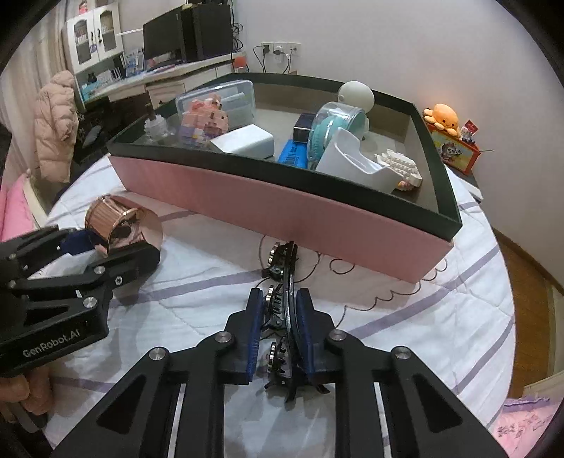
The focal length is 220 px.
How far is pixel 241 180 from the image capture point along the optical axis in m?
0.118

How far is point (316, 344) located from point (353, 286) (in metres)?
0.061

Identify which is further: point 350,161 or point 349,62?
point 349,62

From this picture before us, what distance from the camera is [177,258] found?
139 millimetres

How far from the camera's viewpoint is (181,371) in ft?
0.204

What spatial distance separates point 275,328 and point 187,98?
23.4 cm

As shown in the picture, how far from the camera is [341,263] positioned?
136 mm

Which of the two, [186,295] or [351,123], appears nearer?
[186,295]

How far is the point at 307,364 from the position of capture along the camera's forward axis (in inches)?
2.72

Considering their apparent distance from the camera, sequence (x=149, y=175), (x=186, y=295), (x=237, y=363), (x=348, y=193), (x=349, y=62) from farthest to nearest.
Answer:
(x=349, y=62) → (x=149, y=175) → (x=186, y=295) → (x=348, y=193) → (x=237, y=363)

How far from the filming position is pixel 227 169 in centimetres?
11.6

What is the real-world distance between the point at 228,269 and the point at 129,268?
0.063 m

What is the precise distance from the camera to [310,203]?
0.368 feet

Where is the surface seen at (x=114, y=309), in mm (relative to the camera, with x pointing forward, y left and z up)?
(114, 113, -47)

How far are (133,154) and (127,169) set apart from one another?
2.7cm

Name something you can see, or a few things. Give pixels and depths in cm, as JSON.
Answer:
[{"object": "orange plush", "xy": [442, 118], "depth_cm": 65.4}, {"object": "black hair clip", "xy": [283, 282], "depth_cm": 11.9}]

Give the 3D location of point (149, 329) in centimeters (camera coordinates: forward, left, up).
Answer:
(10.9, 7.9, -5.4)

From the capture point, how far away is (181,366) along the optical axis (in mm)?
64
